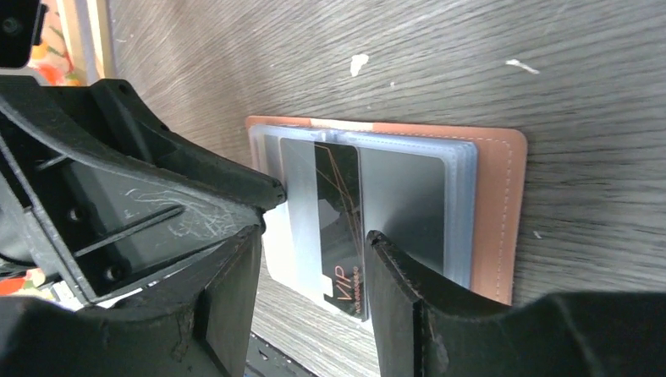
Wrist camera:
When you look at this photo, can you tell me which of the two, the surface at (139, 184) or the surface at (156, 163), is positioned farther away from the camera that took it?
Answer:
The surface at (156, 163).
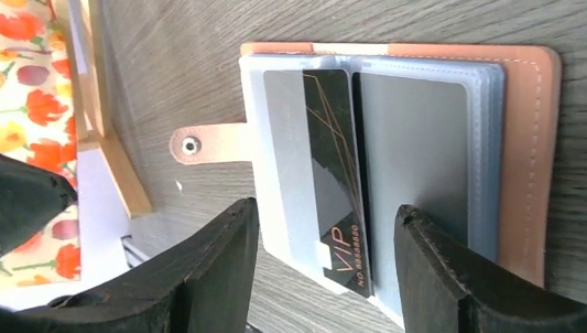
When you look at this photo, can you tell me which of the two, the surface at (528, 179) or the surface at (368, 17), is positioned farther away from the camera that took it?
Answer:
The surface at (368, 17).
